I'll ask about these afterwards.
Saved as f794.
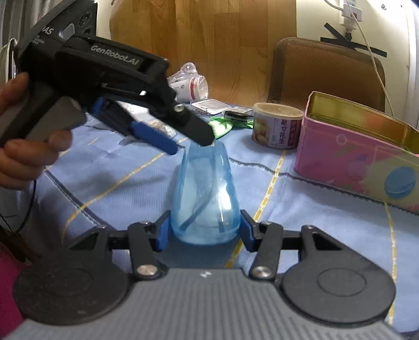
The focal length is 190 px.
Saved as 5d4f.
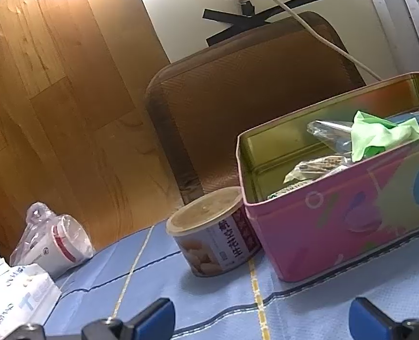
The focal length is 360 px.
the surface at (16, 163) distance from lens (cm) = 62
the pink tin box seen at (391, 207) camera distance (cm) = 23
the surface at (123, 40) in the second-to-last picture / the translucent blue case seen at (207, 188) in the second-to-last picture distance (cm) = 81
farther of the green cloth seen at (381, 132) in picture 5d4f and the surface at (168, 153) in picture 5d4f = surface at (168, 153) in picture 5d4f
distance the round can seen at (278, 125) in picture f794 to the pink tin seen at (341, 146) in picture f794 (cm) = 10
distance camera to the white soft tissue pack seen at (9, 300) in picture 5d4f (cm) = 36
